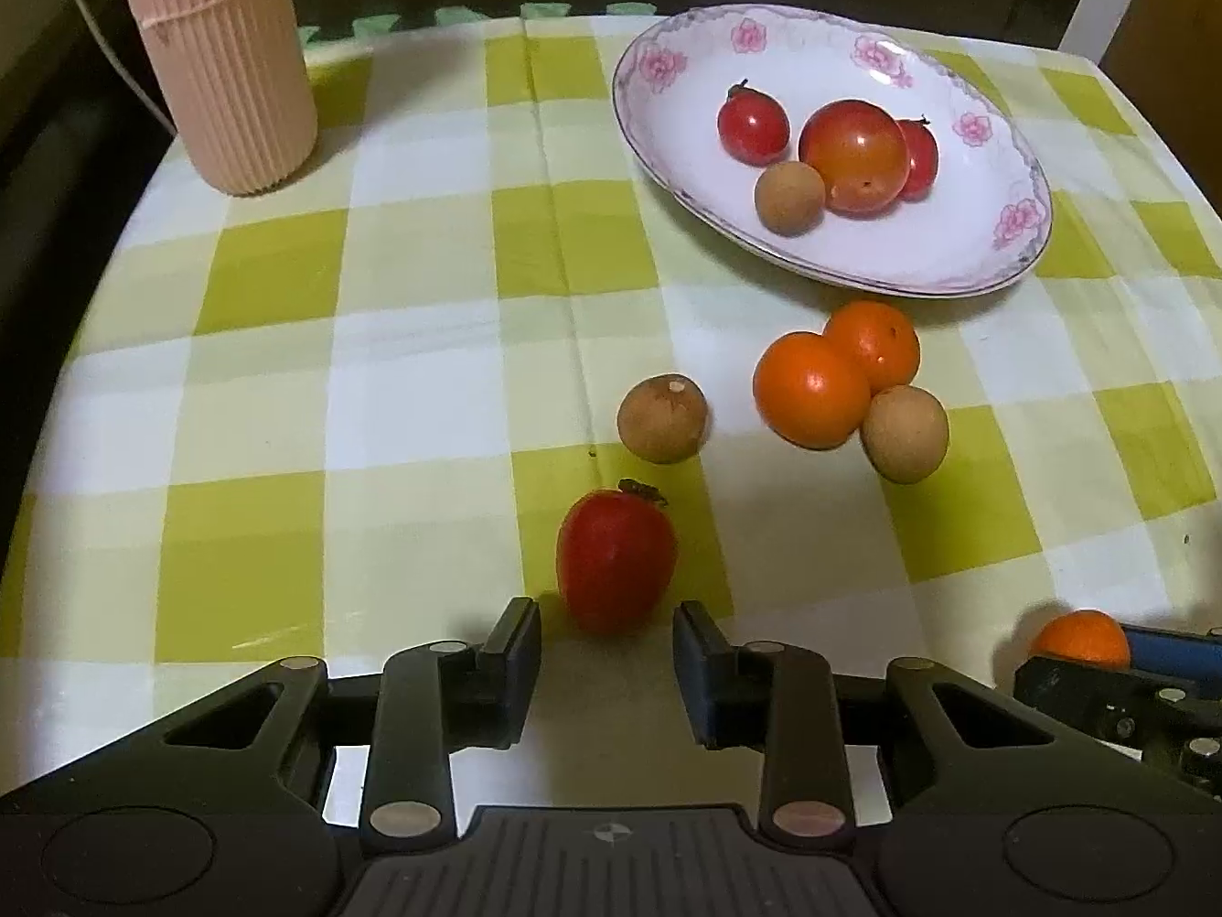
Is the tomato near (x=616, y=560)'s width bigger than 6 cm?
no
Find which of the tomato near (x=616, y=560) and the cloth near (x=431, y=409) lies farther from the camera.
the cloth
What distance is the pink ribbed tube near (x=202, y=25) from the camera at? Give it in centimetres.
15.9 cm
